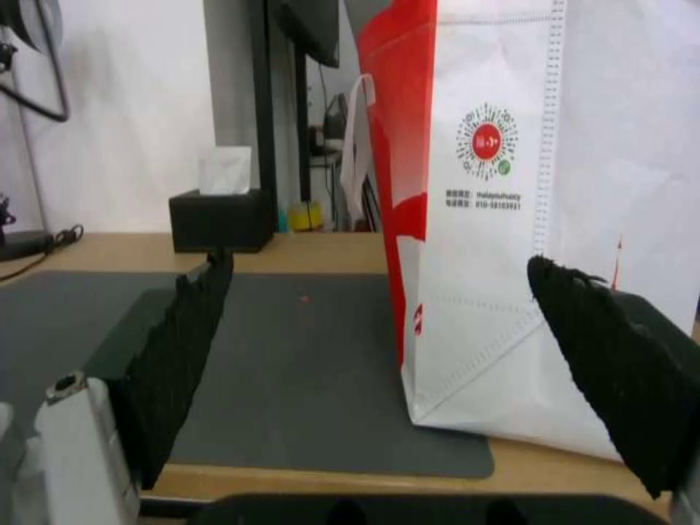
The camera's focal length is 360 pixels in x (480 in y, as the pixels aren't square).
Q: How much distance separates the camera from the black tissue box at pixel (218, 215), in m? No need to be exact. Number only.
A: 0.78
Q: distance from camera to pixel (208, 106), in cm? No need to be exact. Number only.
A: 90
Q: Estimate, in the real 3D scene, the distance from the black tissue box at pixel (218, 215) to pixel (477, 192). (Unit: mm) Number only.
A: 636
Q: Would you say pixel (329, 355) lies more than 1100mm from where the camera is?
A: no
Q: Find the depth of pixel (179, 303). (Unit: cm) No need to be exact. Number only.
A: 9
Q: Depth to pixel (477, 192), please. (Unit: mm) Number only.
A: 288
